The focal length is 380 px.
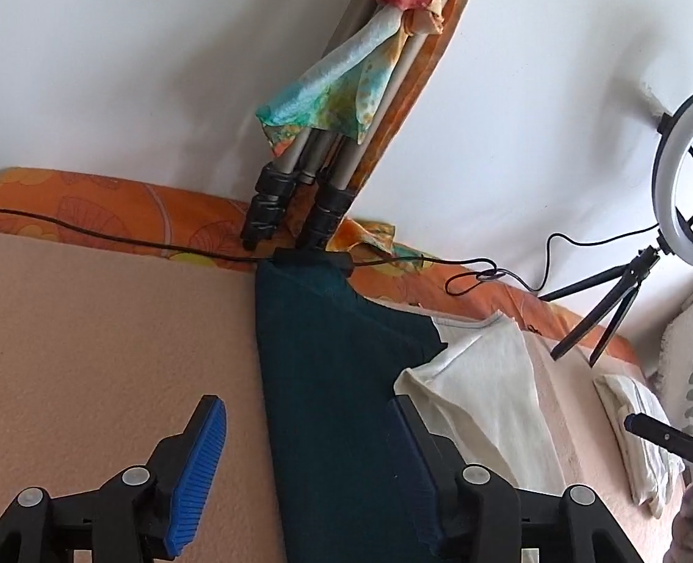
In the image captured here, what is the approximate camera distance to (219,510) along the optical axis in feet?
0.520

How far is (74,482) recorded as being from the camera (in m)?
0.130

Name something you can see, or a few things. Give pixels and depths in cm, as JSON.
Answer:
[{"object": "colourful scarf", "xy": [344, 107], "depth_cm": 22.5}, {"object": "peach blanket", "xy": [69, 364], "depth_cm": 16.9}, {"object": "dark teal garment", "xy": [338, 420], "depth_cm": 22.2}]

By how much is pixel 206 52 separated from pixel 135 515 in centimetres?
29.1

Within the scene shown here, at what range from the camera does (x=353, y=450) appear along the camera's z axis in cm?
21.3

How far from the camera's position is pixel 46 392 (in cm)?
15.1

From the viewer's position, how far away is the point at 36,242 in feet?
0.677

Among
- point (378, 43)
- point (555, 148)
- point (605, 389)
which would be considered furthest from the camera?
point (605, 389)

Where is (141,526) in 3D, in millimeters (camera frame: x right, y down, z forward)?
(-43, 53, 59)

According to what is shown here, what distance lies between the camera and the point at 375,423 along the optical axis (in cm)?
23.3

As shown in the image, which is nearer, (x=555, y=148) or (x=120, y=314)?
(x=120, y=314)

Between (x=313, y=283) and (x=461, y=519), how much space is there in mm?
235

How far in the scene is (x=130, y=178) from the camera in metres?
0.298

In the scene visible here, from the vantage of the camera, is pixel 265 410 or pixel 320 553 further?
pixel 265 410

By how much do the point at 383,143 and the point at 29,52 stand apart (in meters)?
0.305

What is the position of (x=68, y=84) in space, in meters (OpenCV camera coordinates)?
(-0.221, -0.169, 0.215)

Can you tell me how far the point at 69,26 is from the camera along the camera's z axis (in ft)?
0.588

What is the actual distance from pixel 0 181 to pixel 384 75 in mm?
344
